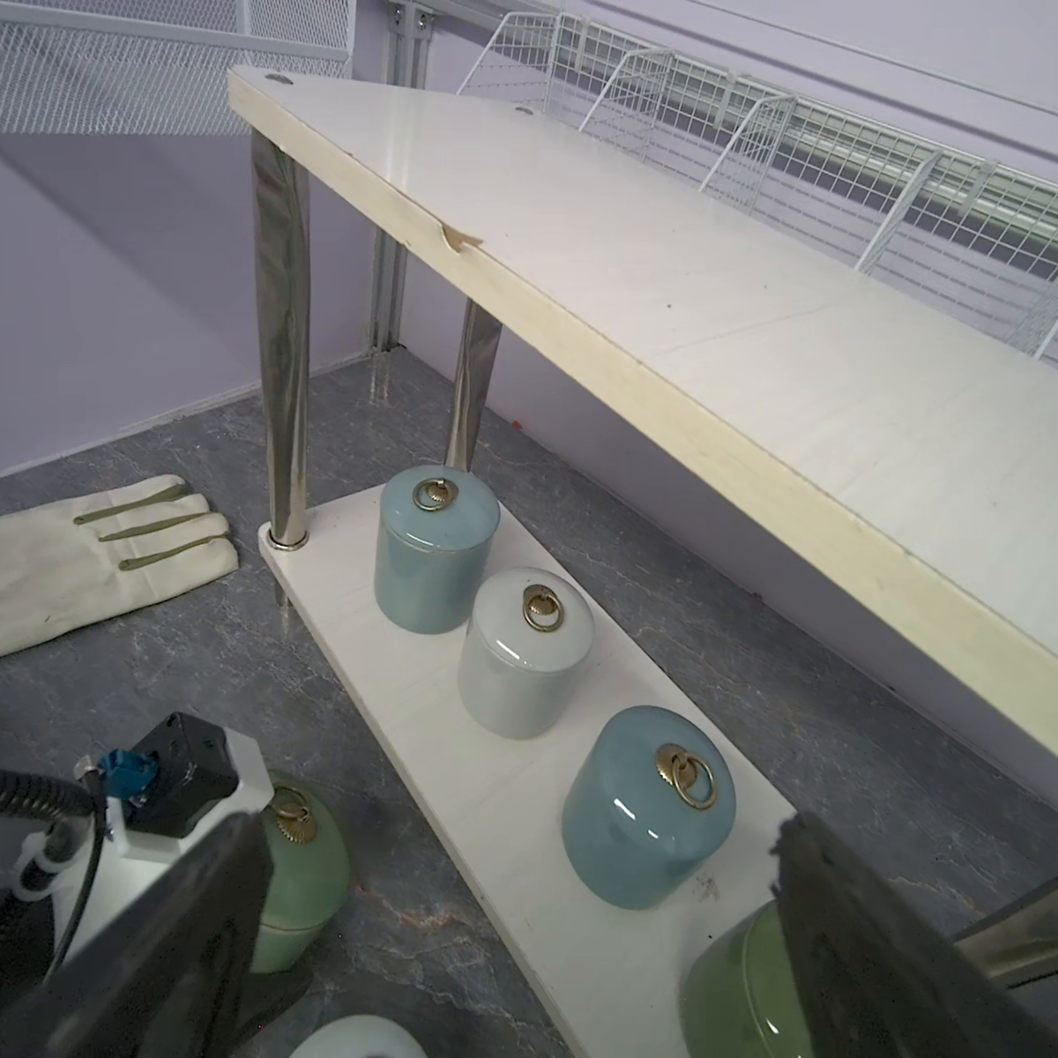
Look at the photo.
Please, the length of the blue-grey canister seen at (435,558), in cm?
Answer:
Approximately 11.1cm.
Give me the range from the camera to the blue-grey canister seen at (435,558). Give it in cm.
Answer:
Approximately 37.4cm.
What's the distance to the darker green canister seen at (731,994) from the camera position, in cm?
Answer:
Approximately 26.0cm.
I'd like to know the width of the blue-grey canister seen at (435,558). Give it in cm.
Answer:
Approximately 7.1cm.
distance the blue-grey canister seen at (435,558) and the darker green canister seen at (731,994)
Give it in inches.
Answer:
Approximately 9.9in.
